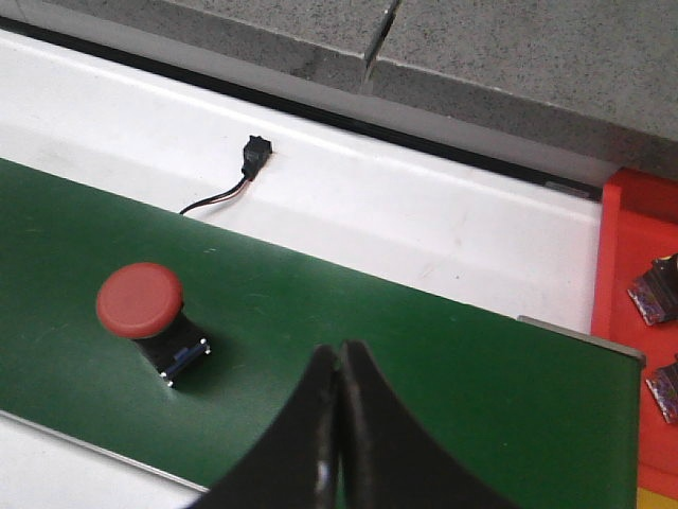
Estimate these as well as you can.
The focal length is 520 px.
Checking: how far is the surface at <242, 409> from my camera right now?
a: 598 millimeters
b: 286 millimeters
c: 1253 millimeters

b

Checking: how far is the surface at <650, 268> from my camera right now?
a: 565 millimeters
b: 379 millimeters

b

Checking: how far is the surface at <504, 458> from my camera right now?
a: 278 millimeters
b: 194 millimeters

a

